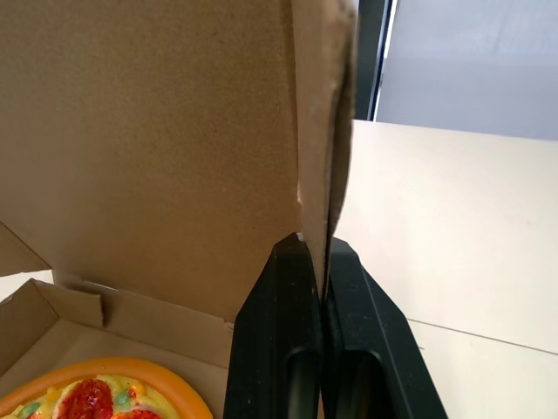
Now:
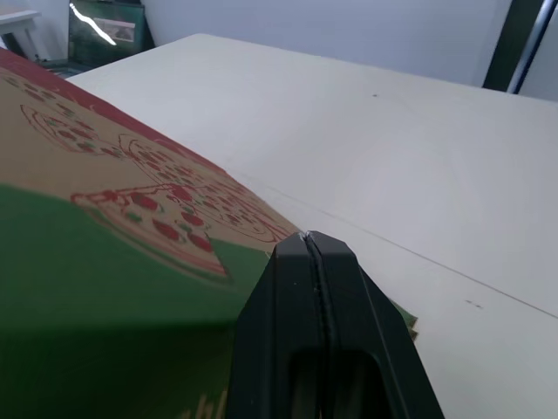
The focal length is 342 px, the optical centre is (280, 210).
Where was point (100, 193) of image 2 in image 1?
out of view
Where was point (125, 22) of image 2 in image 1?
out of view
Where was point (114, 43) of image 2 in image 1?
out of view
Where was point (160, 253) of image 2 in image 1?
out of view
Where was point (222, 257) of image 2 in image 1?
out of view
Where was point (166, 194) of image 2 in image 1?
out of view
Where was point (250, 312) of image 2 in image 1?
on the gripper
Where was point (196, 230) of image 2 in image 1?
out of view
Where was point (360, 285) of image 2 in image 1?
on the gripper
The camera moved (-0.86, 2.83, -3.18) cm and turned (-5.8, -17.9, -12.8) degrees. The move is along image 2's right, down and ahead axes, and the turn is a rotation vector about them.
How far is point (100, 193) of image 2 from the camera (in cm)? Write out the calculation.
In image 1: out of view, so can't triangulate
Estimated depth ≈ 10.3 cm
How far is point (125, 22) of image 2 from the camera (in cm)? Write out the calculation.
In image 1: out of view, so can't triangulate
Estimated depth ≈ 99.1 cm
